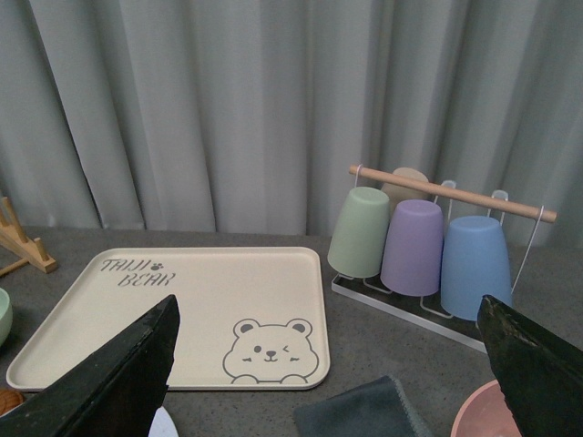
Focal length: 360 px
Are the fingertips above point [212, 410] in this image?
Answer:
yes
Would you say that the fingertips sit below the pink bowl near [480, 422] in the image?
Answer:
no
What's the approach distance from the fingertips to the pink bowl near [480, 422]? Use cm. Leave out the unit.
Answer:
10.3
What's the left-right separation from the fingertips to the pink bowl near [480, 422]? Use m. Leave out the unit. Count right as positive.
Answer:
0.151
